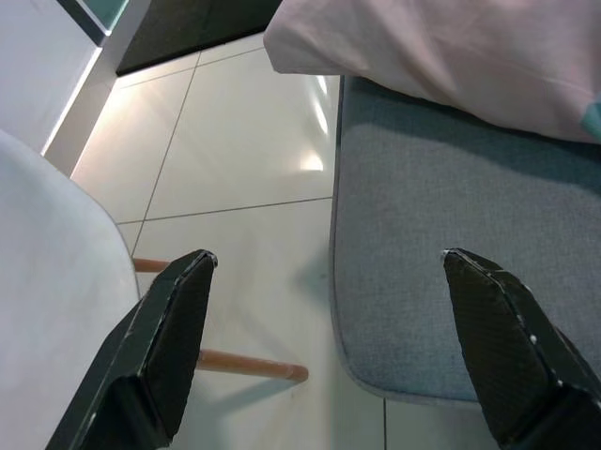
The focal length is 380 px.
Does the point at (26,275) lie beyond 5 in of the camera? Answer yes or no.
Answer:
yes
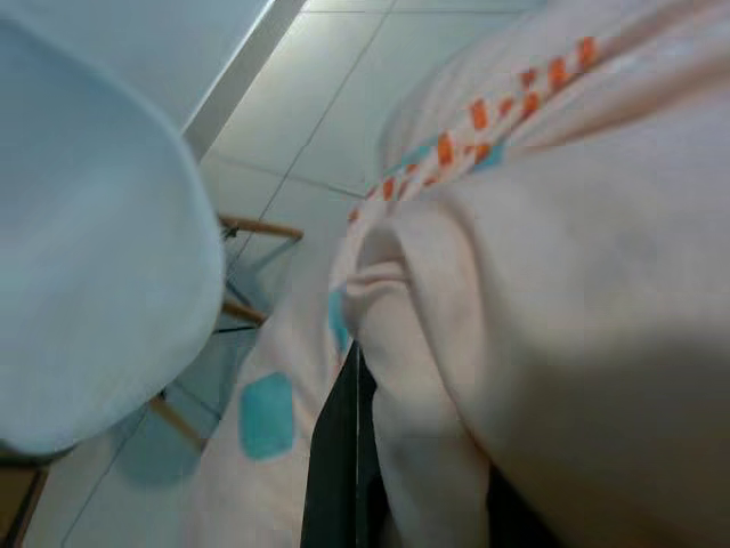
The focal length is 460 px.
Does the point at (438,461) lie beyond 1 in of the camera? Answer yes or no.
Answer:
yes
